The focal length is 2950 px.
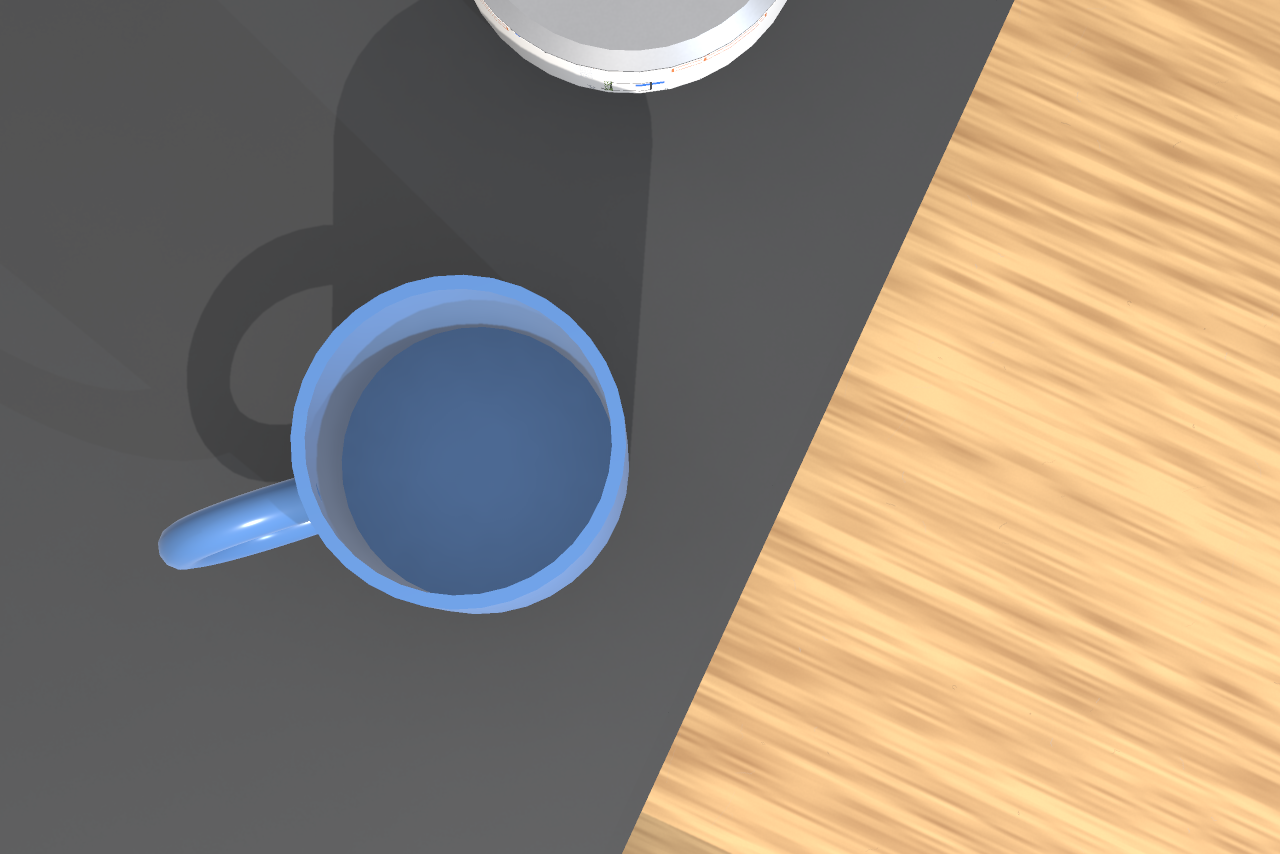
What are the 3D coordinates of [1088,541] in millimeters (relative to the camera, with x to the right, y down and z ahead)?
(173, 44, 1139)

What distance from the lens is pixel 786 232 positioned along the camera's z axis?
708 millimetres

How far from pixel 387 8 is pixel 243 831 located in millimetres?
200

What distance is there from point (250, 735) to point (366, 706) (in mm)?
28

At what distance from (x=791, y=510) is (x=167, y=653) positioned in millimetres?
472

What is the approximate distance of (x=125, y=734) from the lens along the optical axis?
70.0 cm

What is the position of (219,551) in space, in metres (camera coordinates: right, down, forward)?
(-0.091, 0.027, 0.641)

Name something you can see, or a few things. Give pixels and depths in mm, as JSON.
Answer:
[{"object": "mug", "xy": [442, 452], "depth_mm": 700}]

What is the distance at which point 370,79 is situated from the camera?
71.1 cm

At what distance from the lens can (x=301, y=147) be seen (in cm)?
71.0

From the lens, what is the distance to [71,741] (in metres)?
0.699

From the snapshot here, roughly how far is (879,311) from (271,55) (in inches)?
18.61

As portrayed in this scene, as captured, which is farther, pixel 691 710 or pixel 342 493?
pixel 691 710

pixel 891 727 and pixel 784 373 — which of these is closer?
pixel 784 373

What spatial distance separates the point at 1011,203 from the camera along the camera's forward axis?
45.22 inches

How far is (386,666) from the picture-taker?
700 mm

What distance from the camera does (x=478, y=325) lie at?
0.699m
